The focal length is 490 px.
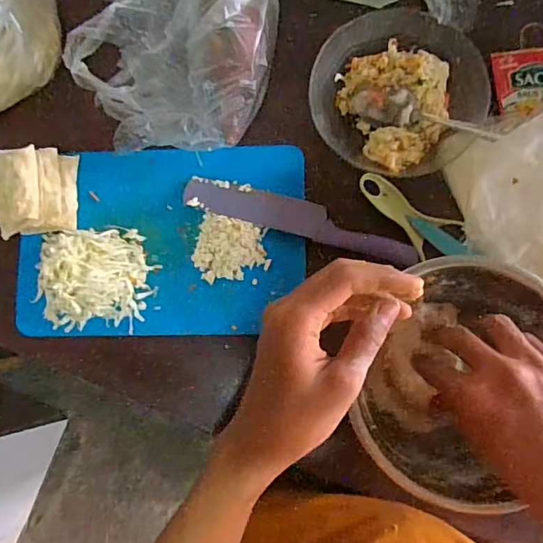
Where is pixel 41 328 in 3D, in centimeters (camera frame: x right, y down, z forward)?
(-23.1, 5.7, 48.6)

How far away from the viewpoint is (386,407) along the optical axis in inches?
16.58

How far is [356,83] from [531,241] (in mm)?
220

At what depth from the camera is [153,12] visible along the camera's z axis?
462 mm

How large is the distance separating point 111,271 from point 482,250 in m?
0.340

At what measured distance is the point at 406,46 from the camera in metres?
0.478

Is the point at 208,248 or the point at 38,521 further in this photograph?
the point at 38,521

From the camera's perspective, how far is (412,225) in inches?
18.63

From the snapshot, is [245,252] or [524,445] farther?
[245,252]

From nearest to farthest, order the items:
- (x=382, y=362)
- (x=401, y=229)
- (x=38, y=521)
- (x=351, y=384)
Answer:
(x=351, y=384) → (x=382, y=362) → (x=401, y=229) → (x=38, y=521)

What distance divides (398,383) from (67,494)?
129.2 centimetres

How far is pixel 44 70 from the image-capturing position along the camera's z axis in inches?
19.95

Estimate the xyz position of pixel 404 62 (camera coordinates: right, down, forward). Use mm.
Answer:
(126, -198, 471)

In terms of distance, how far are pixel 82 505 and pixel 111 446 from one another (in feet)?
0.575

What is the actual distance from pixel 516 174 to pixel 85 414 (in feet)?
4.391

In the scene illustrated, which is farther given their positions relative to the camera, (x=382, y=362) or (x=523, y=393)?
(x=382, y=362)

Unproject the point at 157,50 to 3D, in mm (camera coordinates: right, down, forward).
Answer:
(-110, -213, 474)

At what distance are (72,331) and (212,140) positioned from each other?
23.3 centimetres

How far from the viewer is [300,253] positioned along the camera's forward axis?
48.2 centimetres

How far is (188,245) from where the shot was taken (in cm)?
49.0

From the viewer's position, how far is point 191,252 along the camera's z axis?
487 mm

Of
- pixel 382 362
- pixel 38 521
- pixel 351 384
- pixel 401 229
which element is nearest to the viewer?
pixel 351 384

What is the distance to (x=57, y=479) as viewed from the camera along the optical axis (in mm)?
1353
